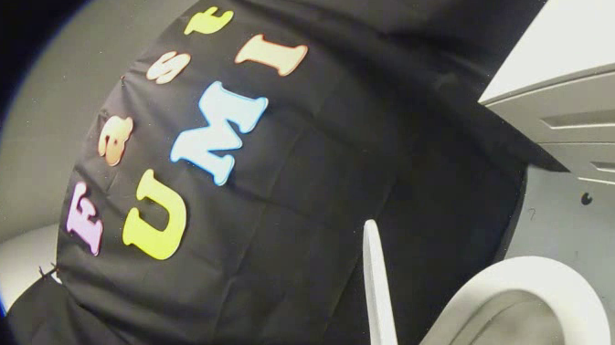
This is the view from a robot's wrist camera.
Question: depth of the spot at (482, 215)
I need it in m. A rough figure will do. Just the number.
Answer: 1.02

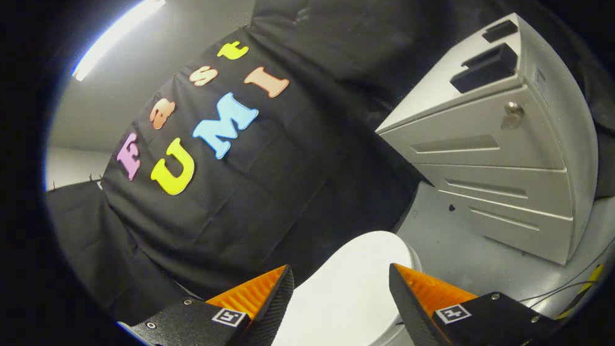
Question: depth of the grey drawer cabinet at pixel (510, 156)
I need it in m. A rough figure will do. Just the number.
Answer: 0.15

